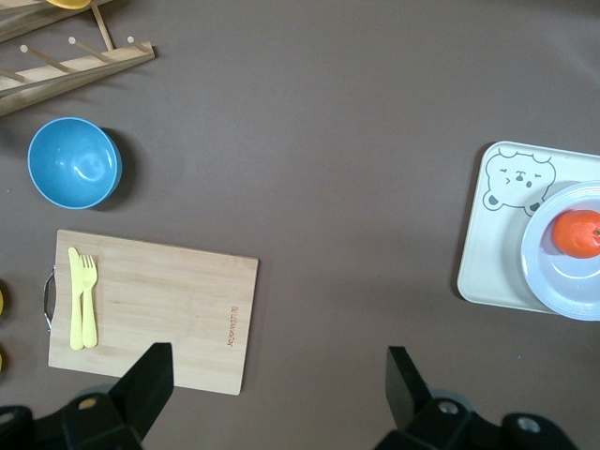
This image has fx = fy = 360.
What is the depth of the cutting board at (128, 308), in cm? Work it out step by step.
Real span: about 32.5 cm
Opposite edges: (56, 298), (249, 327)
Apparent span = sqrt((249 - 56)^2 + (327 - 298)^2) = 195 px
Depth = focal length * real span / apparent span = 360 * 32.5 / 195 = 60.0 cm
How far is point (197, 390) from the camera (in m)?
0.626
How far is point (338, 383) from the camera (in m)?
0.625
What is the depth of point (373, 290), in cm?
60.8
